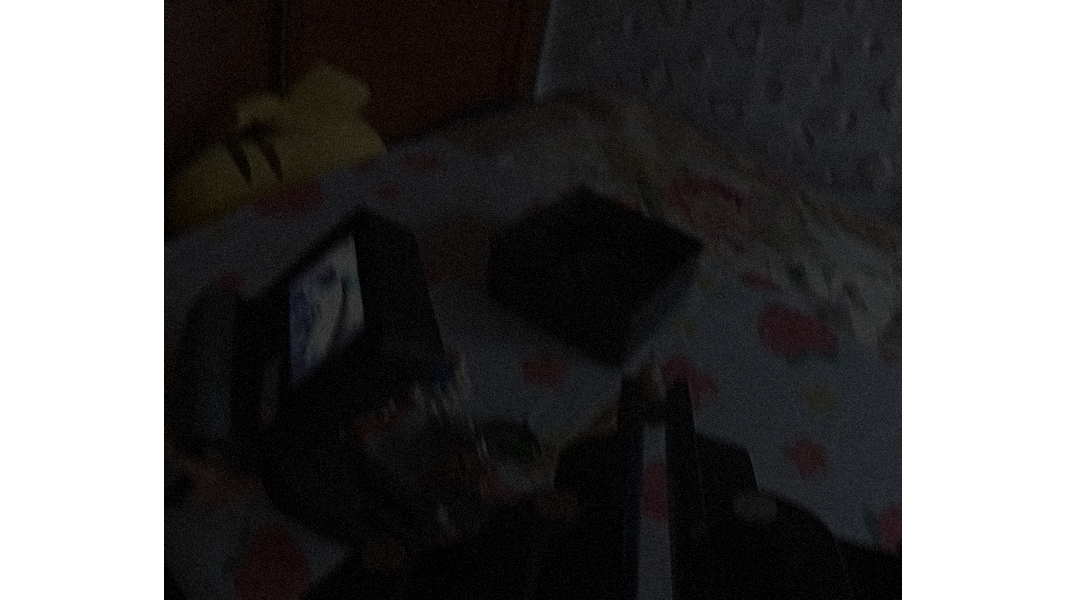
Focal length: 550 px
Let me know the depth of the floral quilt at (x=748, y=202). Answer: 1.26 metres.
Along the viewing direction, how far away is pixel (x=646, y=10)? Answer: 2.06 metres.
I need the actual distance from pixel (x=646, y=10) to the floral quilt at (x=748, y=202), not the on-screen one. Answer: 1.27 metres.
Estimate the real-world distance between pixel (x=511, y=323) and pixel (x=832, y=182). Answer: 1.99 metres.
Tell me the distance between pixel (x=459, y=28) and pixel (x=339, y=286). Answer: 1.23 metres.
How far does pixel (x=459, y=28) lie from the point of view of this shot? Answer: 1.25 metres.
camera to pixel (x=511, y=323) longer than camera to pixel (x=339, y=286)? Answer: Yes.
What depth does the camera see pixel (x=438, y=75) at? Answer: 1.28 metres.
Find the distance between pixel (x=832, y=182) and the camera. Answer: 1.94 metres.
